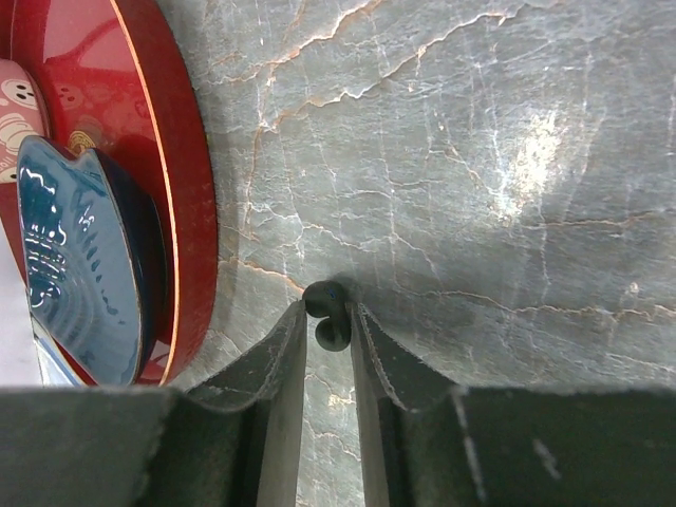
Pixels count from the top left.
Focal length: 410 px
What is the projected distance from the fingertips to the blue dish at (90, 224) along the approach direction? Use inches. 4.1
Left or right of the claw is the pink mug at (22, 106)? left
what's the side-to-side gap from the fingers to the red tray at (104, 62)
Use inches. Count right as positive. -5.0
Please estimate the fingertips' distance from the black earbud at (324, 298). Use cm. 0.7
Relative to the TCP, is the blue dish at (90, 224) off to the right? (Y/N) N
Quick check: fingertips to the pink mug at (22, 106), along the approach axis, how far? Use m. 0.177
